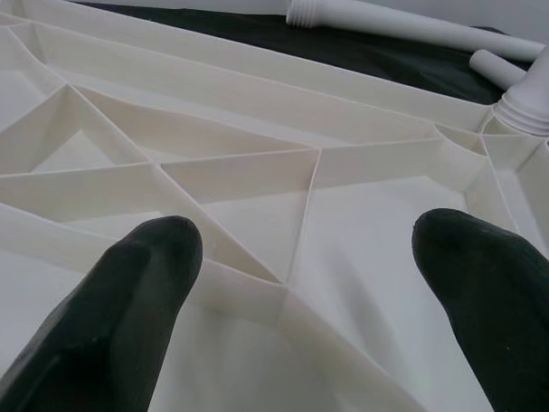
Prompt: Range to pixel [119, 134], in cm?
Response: ~20.1 cm

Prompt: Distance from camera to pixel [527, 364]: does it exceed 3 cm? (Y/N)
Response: Y

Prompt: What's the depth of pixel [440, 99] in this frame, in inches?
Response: ~10.1 in

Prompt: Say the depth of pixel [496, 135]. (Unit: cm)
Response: ~23.4 cm

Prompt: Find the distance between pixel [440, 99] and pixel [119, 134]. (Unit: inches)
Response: ~8.3 in

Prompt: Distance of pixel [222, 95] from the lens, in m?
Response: ~0.257 m

